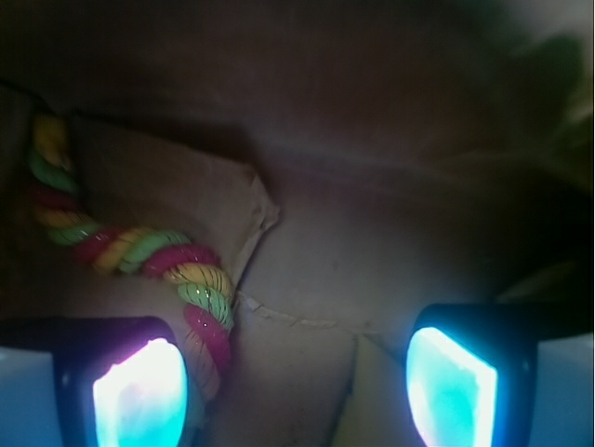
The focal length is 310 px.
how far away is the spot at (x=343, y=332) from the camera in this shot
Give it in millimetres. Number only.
135
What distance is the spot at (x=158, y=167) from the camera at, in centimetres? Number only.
14.5
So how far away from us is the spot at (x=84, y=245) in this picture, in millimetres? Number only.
127
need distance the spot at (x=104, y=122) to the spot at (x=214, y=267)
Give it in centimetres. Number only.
8.9
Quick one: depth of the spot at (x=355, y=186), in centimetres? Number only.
14.5
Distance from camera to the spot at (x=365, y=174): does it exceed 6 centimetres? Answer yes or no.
yes
